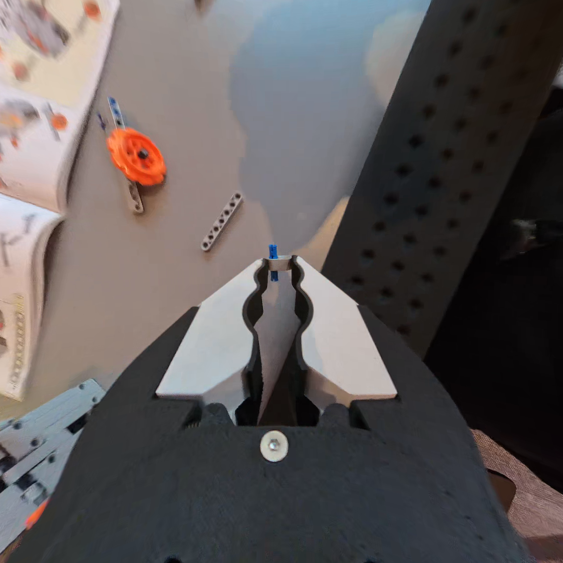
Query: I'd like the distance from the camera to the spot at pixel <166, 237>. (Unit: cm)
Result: 20
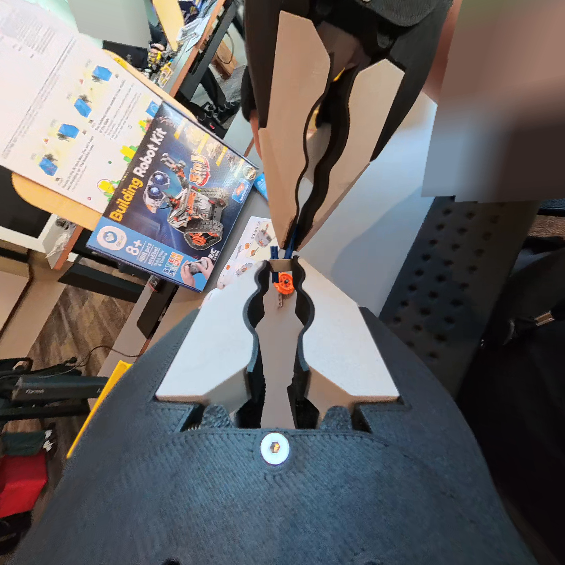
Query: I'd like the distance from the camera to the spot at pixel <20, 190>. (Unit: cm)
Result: 44
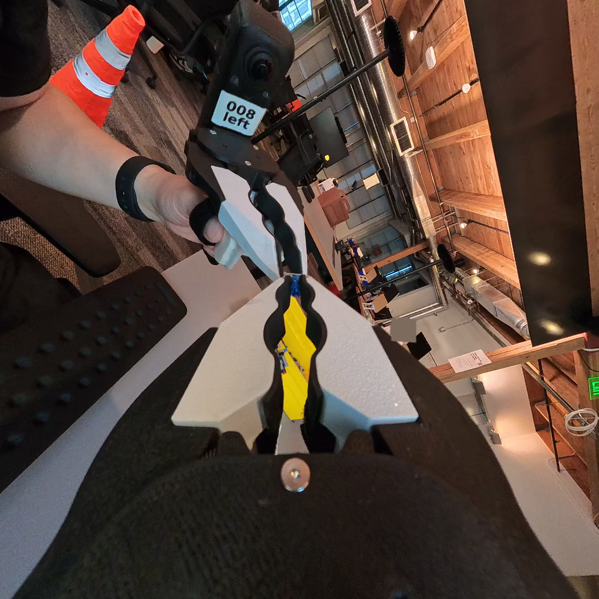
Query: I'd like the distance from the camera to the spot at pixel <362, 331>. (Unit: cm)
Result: 9
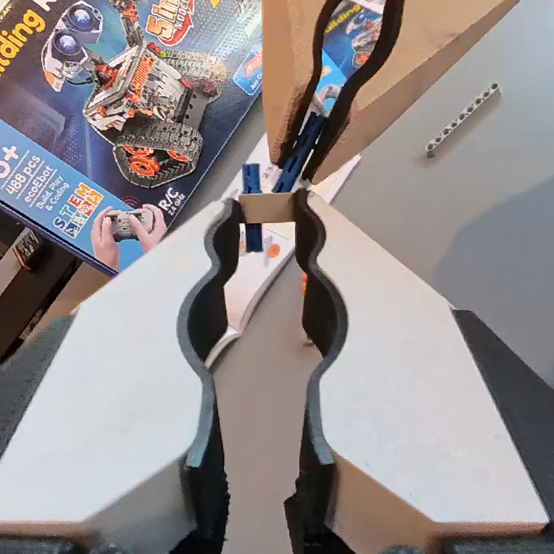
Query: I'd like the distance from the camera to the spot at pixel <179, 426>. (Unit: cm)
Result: 8
